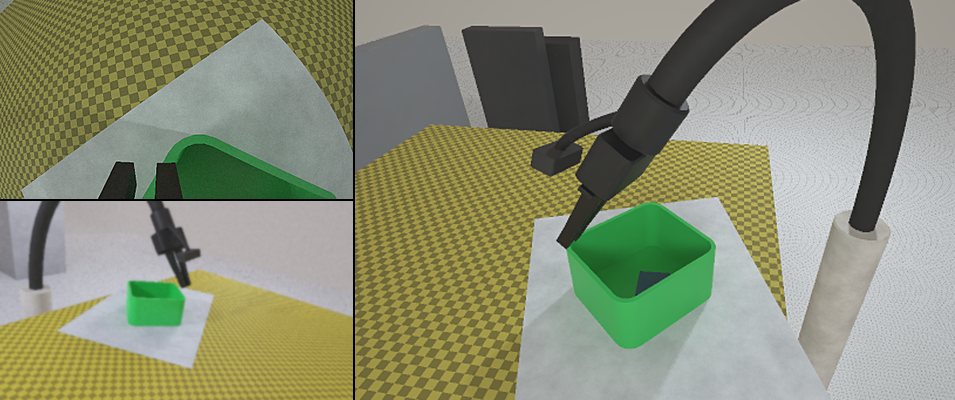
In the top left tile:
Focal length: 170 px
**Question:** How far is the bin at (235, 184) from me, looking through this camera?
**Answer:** 7.0 inches

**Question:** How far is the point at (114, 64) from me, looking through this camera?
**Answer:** 9.2 inches

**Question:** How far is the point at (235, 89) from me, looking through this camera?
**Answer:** 8.0 inches

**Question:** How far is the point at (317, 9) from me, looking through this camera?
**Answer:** 8.4 inches

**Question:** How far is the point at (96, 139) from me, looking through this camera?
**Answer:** 8.3 inches

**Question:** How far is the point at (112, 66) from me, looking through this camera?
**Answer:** 9.2 inches

